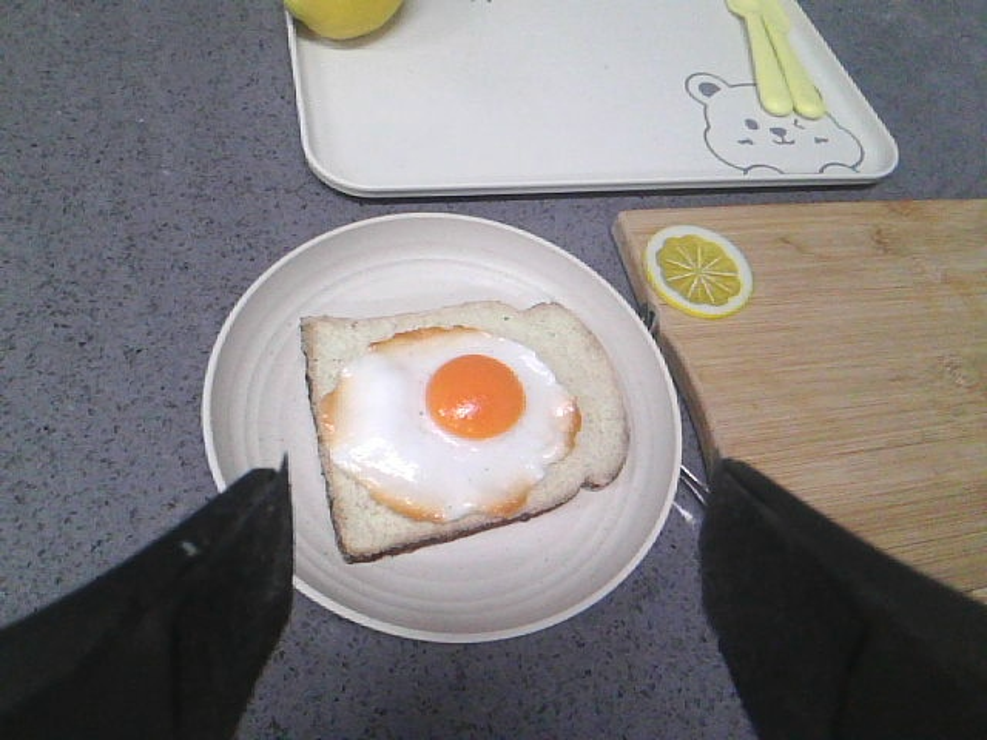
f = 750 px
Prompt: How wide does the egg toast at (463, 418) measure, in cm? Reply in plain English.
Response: That'd be about 13.3 cm.

